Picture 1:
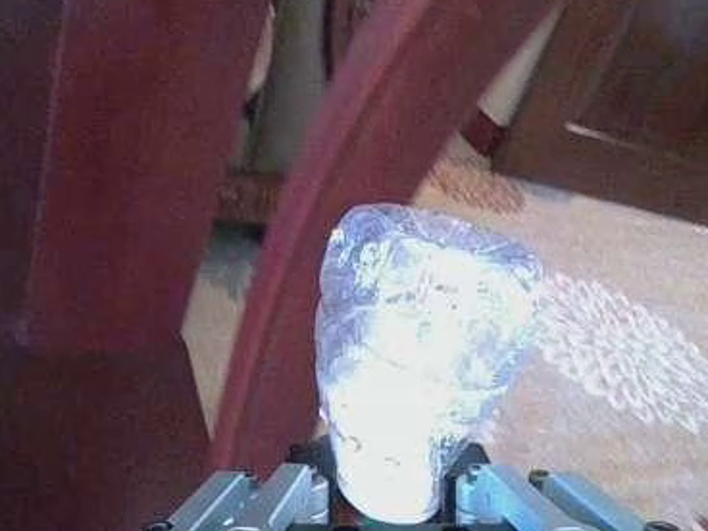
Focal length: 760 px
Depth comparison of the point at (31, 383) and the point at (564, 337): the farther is the point at (564, 337).
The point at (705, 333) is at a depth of 162 centimetres.
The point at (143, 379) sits 86 centimetres from the camera.
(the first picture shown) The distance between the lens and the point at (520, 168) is 202 centimetres.
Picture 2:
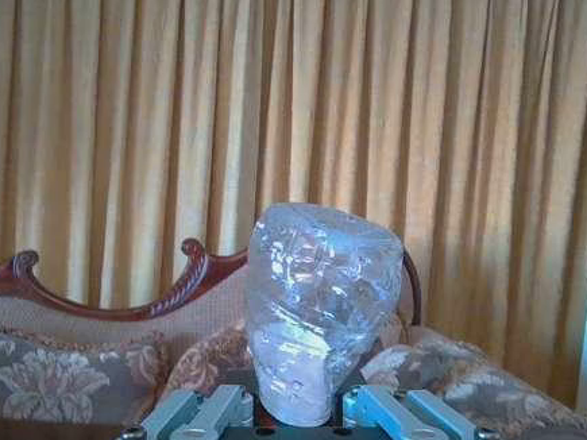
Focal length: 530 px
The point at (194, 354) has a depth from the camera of 154 centimetres.
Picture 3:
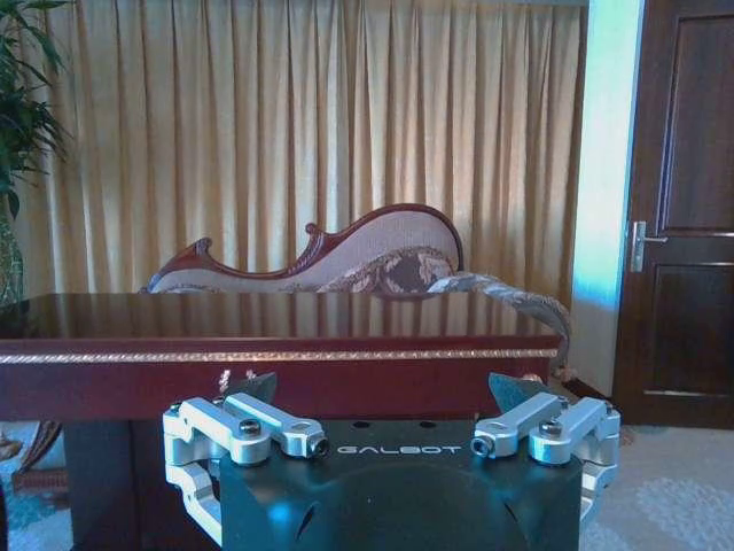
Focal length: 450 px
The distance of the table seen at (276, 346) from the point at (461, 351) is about 34 centimetres.
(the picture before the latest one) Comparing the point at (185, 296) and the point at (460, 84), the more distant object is the point at (460, 84).
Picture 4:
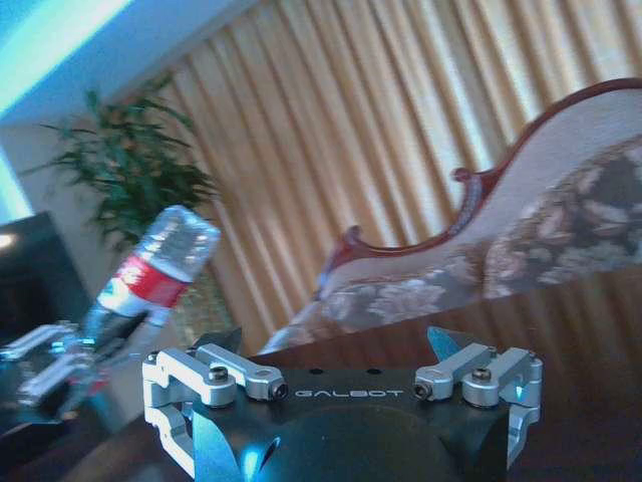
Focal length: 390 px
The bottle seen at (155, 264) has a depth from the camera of 38 centimetres.
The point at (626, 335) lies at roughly 42 centimetres from the camera.
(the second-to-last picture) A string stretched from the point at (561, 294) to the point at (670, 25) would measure 166 centimetres.
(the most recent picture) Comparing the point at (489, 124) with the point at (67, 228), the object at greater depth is the point at (67, 228).
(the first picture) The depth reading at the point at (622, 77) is 192 centimetres.
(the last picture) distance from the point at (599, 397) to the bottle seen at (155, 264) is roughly 43 centimetres
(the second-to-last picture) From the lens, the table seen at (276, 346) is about 80 centimetres away.
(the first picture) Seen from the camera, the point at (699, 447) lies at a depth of 125 centimetres.
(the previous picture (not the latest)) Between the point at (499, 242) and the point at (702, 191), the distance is 121 centimetres.
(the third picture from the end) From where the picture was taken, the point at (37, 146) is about 224 centimetres away.
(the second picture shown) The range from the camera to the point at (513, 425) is 102 centimetres.
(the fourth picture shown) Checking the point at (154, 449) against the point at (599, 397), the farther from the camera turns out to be the point at (154, 449).
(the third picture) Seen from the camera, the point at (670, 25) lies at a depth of 197 centimetres.
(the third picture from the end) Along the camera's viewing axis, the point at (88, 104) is 226 centimetres out.
